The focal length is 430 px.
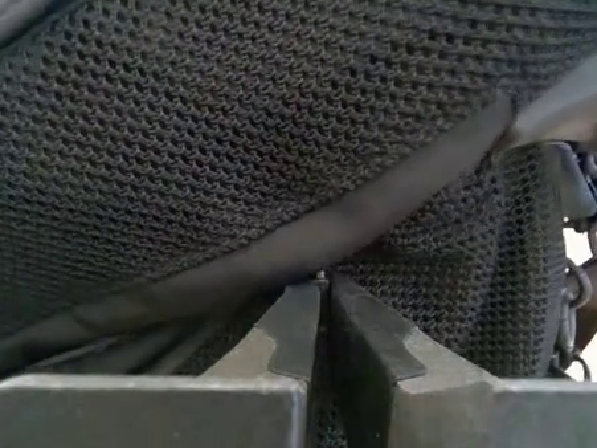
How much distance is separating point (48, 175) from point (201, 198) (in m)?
0.036

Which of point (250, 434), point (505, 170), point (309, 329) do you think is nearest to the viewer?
point (250, 434)

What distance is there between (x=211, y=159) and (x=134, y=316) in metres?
0.050

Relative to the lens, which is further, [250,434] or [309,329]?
[309,329]

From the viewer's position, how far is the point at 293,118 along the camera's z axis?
0.318ft

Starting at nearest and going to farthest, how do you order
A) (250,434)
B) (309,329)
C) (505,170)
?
(250,434) → (309,329) → (505,170)

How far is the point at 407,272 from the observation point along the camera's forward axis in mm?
111

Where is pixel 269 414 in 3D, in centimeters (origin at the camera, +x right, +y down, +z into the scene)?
(-0.2, 1.5, 3.4)

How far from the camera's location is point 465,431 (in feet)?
0.129

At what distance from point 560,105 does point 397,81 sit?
4.3 cm

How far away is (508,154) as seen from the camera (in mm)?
109

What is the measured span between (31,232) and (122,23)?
5.6 centimetres

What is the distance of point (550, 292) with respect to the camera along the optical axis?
0.373 feet

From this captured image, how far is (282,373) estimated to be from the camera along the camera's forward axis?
0.198ft

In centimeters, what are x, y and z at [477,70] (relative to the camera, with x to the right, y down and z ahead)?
(3.9, -3.3, 9.5)

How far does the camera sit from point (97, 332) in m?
0.119

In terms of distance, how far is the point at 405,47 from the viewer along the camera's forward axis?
0.092 metres

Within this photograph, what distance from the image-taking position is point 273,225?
0.107m

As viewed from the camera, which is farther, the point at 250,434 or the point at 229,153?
the point at 229,153

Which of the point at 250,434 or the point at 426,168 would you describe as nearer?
the point at 250,434

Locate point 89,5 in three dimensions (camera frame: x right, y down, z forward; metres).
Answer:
(-0.045, -0.047, 0.090)

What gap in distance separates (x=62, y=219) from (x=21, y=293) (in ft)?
0.095
